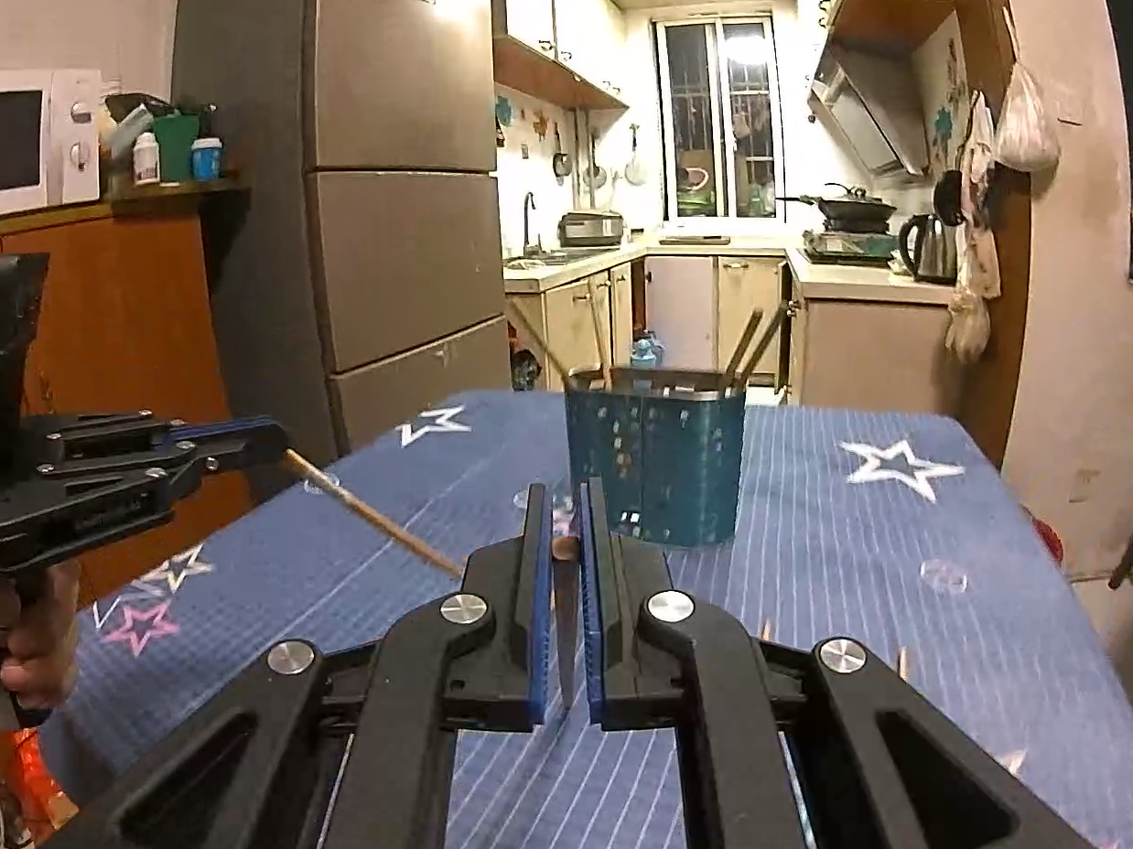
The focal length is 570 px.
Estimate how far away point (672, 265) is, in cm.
305.2
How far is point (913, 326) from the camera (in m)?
1.381
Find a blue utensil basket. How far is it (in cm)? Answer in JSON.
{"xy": [663, 437], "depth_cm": 42.6}
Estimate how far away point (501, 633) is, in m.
0.076
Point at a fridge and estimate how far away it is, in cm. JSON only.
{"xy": [337, 33], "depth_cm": 81.2}
